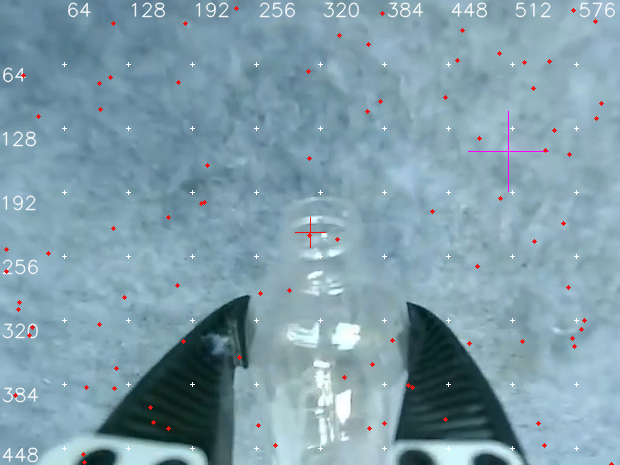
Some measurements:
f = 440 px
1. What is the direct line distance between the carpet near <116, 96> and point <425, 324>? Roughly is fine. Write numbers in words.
Nine centimetres.
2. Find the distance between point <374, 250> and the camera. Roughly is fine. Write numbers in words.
Twelve centimetres.
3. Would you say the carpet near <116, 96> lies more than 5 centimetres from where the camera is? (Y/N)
Y.
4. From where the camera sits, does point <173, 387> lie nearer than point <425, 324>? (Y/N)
Y.
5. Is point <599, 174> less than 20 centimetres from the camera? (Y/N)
Y.
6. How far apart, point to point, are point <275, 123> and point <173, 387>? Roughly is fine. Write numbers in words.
Six centimetres.
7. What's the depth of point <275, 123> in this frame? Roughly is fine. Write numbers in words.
Ten centimetres.
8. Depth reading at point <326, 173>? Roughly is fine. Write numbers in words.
Eleven centimetres.
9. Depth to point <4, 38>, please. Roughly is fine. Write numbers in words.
Ten centimetres.
